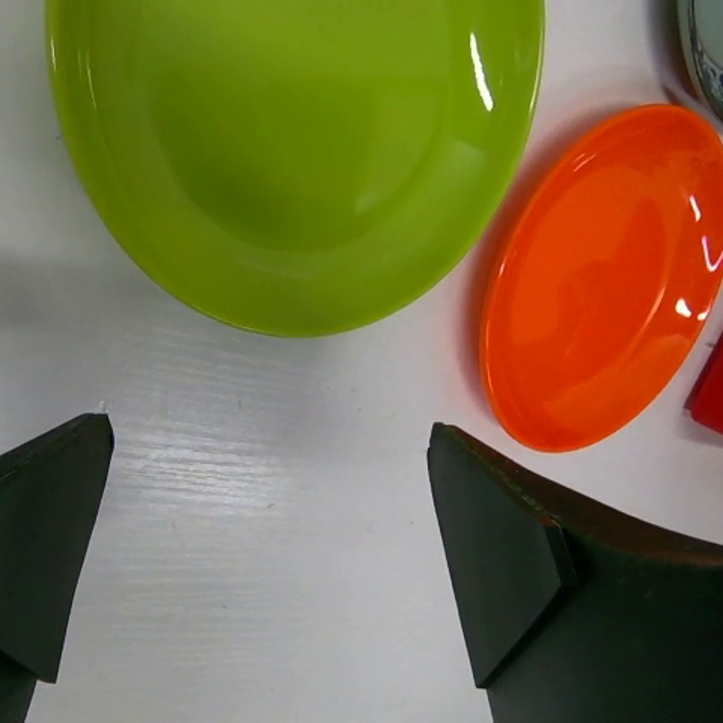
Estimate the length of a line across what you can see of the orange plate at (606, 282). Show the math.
True span ≈ 14.8 cm
Opposite edges: (521, 440), (695, 117)
Apparent span = √((695 − 521)² + (440 − 117)²) = 367 px
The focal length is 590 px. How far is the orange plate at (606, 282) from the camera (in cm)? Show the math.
Distance = focal length × true span / apparent span = 590 × 14.8 / 367 = 23.8 cm
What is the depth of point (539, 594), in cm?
8.2
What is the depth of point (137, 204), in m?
0.158
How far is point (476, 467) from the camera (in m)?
0.111
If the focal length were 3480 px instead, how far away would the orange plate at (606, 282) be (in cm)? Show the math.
Distance = focal length × true span / apparent span = 3480 × 14.8 / 367 = 140.3 cm
